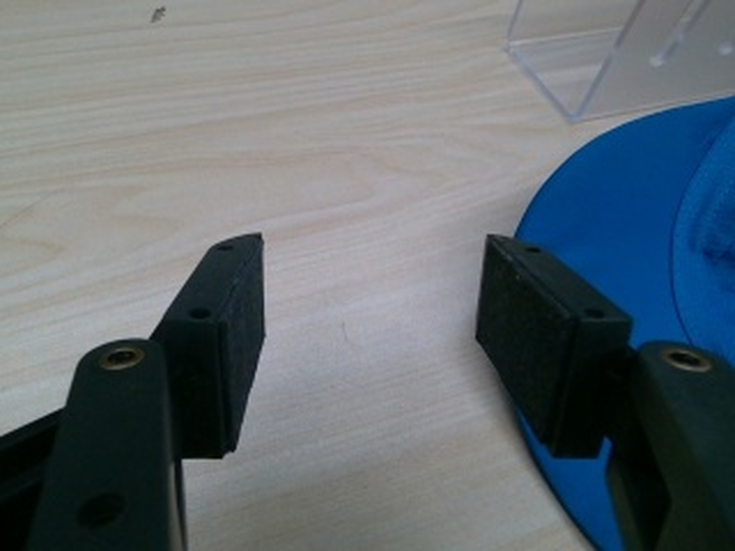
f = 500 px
Between pixel 37,145 and pixel 563,515, the one more in the foreground is pixel 563,515.
Relative to the camera, pixel 343,400 sits at a depth of 14.7cm.
Looking through the camera, pixel 625,164 is about 16.1cm away.
In camera coordinates, pixel 368,109 has a depth of 22.6cm.
The real-world distance between pixel 368,109 and pixel 625,164 is approximately 11.1cm.
Pixel 279,301 is at a depth of 16.4cm.
In camera coordinates, pixel 359,499 has a depth of 13.3cm.
In the real scene, pixel 279,301 and pixel 37,145 are separated by 12.2cm, point to point.
